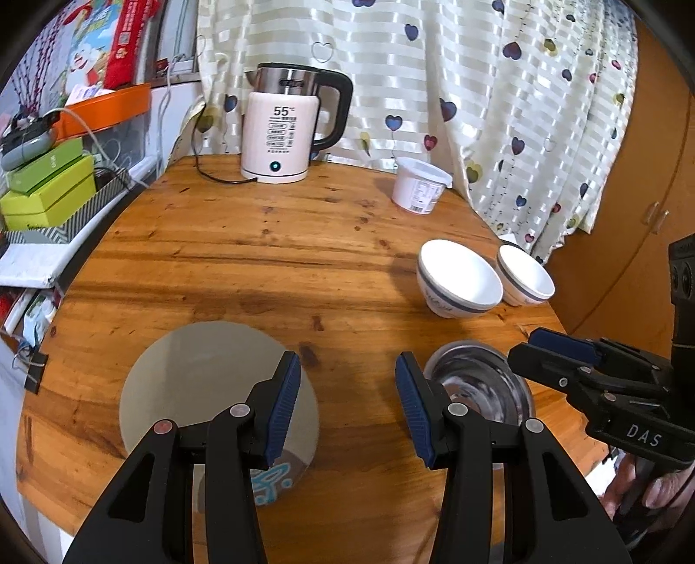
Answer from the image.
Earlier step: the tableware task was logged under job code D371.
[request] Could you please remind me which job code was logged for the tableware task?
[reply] Job code D371.
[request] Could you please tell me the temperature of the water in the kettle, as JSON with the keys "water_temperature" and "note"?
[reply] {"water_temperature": null, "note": "The photo can't show the temperature of any water inside the kettle."}
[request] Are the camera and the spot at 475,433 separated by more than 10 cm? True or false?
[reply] false
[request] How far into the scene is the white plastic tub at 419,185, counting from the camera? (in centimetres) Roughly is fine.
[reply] 46 cm
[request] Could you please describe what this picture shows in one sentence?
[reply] A wooden table holds an electric kettle, several bowls, a white tub and a flat round mat, with black gripper jaws in the foreground and a patterned curtain behind.
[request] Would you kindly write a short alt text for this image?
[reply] Robot gripper over a wooden table with kitchenware.
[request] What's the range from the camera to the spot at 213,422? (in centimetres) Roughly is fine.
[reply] 7 cm
